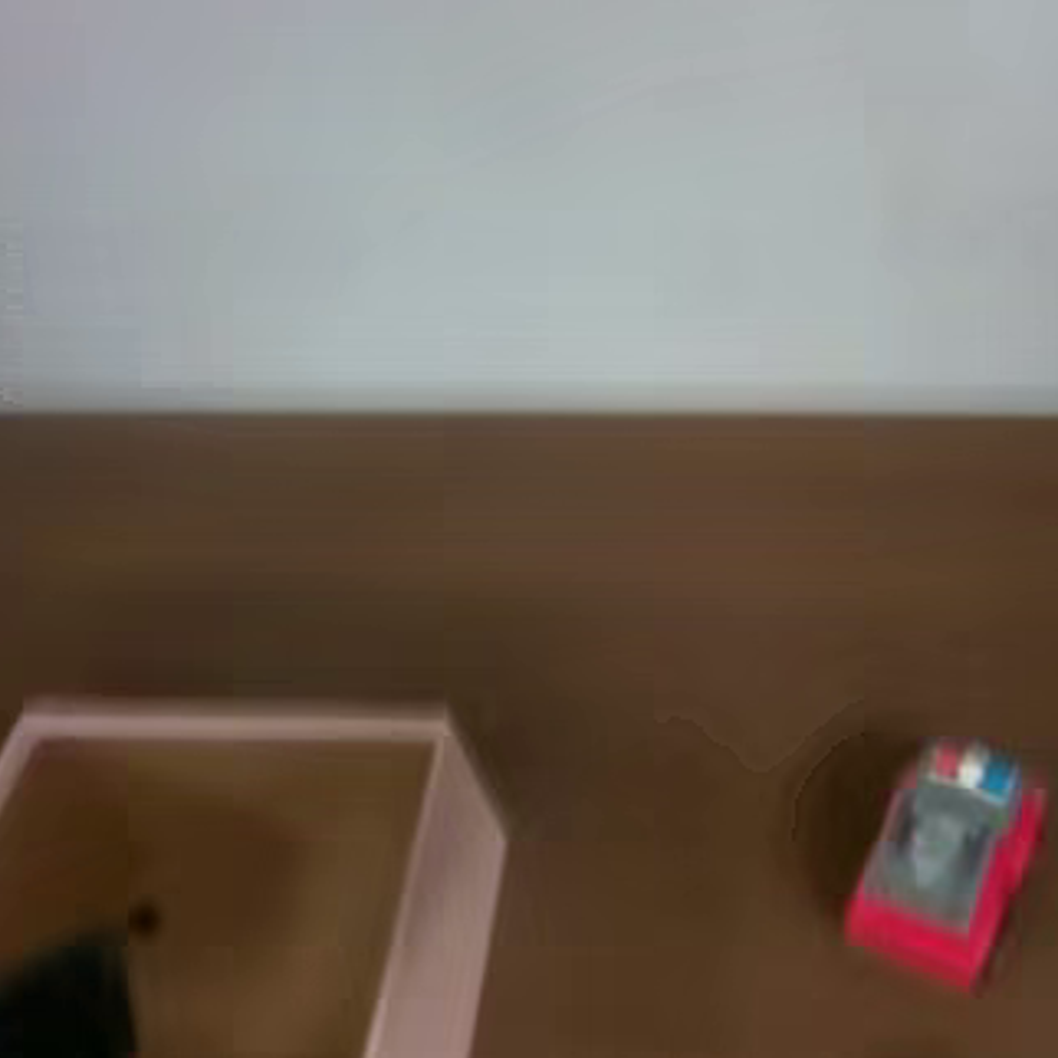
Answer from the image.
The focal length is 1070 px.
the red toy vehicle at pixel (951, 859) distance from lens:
38.4 centimetres
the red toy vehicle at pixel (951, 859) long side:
9.1 centimetres
